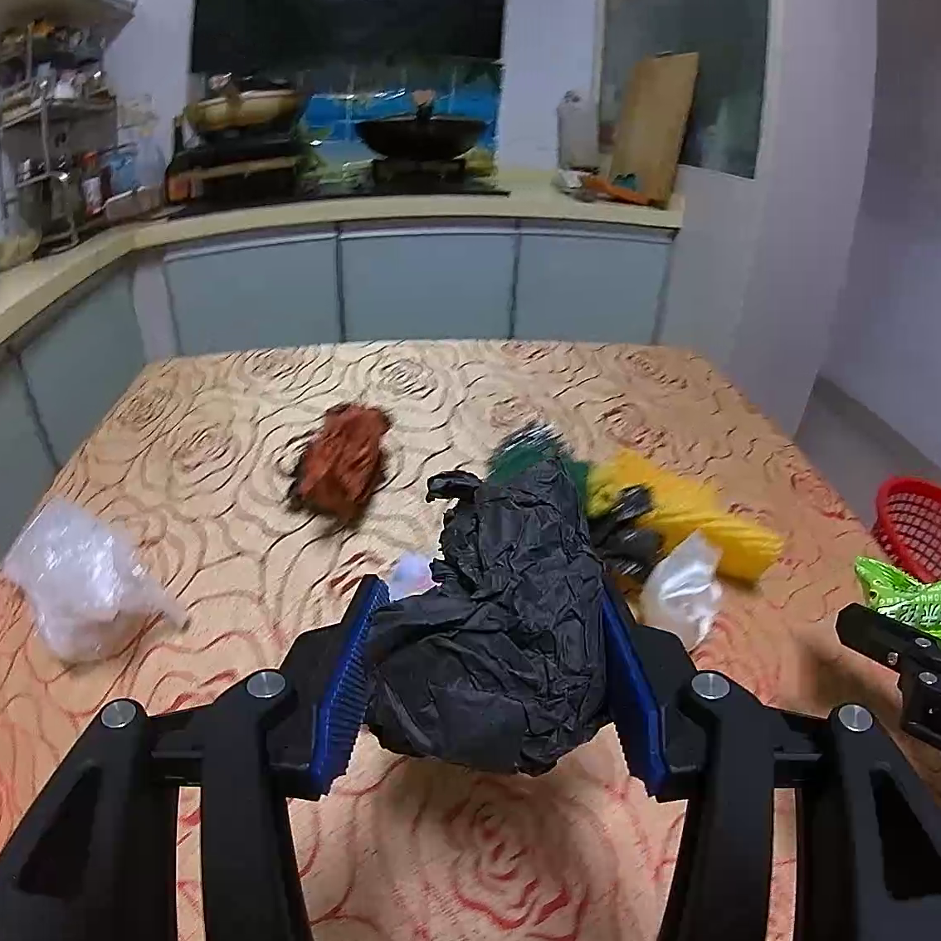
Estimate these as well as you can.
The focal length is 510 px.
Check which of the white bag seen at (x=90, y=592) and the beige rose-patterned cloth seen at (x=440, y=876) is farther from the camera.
The white bag

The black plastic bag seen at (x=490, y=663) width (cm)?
4.6 cm

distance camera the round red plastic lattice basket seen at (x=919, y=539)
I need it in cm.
40.9 cm

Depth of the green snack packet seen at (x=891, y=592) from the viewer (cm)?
17.0 cm

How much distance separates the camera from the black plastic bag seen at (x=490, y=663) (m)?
0.091 m

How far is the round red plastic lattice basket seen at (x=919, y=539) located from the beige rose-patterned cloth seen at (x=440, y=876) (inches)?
22.4 in

